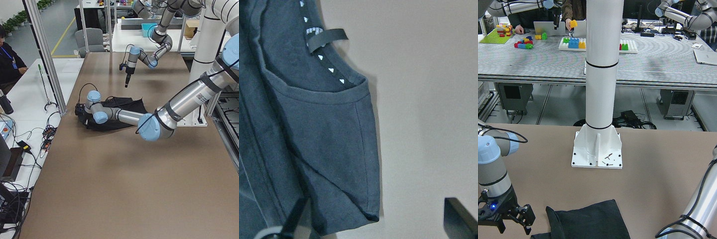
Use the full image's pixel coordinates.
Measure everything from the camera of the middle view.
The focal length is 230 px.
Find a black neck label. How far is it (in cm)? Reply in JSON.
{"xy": [325, 36], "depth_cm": 28.1}
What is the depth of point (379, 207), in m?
0.252
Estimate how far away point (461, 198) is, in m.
0.249
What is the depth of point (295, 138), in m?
0.276
